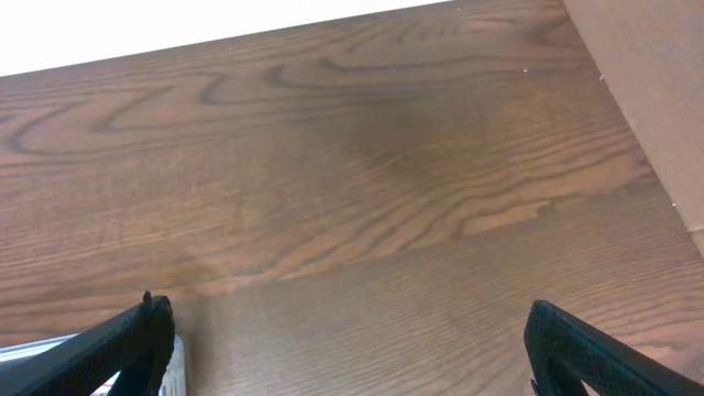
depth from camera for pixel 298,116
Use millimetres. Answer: 471 millimetres
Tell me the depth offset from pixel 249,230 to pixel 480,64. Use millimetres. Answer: 87 millimetres
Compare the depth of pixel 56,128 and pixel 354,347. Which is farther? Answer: pixel 56,128
